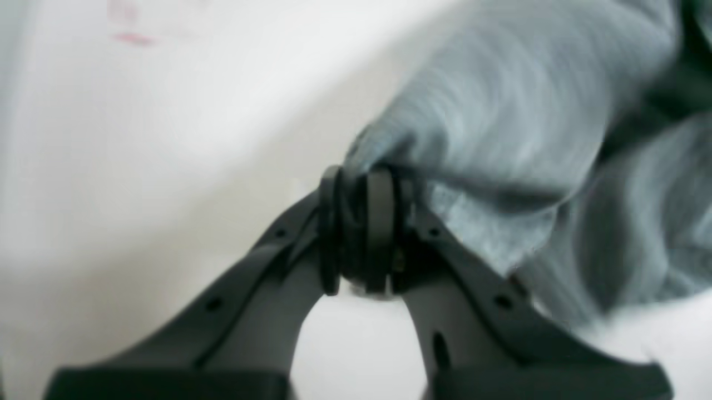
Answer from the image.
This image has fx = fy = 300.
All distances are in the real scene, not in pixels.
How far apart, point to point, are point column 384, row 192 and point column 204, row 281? Approx. 185 millimetres
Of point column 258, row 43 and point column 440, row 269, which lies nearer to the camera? Point column 440, row 269
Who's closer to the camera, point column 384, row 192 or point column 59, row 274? Point column 384, row 192
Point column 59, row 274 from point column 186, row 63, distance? Approx. 202 millimetres
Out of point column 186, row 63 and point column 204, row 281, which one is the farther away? Point column 186, row 63
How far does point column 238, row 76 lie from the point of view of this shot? Approx. 247 millimetres
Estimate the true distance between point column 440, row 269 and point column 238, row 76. Approx. 241 millimetres
